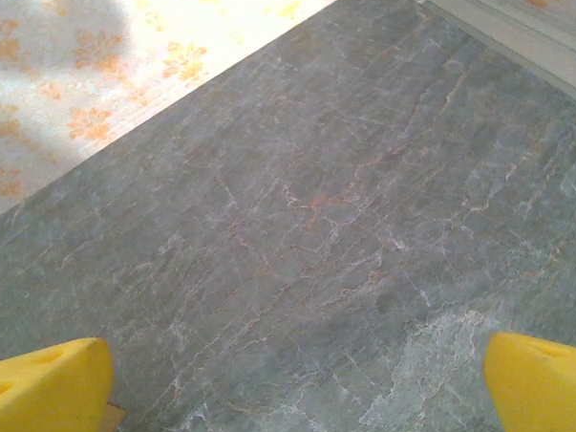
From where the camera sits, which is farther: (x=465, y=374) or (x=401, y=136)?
(x=401, y=136)

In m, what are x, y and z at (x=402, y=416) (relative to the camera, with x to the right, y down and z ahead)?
(0.066, 0.115, 0.213)

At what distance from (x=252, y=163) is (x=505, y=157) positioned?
0.218m

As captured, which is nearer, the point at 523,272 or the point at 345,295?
the point at 523,272

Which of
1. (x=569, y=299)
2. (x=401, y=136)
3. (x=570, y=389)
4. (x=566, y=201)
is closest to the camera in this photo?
(x=570, y=389)

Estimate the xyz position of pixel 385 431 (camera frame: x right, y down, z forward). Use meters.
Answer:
(0.056, 0.123, 0.212)

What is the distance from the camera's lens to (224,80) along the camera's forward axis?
46.3 cm

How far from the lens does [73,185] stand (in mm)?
476

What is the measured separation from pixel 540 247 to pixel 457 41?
0.218m

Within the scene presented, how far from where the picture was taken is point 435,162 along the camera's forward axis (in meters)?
0.289

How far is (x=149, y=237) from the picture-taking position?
0.373m

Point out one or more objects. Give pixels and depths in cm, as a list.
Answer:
- table (300, 225): 30.9 cm

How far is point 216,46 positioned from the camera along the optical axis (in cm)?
45.3

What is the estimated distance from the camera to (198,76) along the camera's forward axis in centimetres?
47.3

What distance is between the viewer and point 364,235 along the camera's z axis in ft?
0.921

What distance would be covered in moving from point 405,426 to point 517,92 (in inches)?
10.26

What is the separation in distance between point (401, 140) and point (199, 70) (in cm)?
28.6

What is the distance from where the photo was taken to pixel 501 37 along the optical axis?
34.9 cm
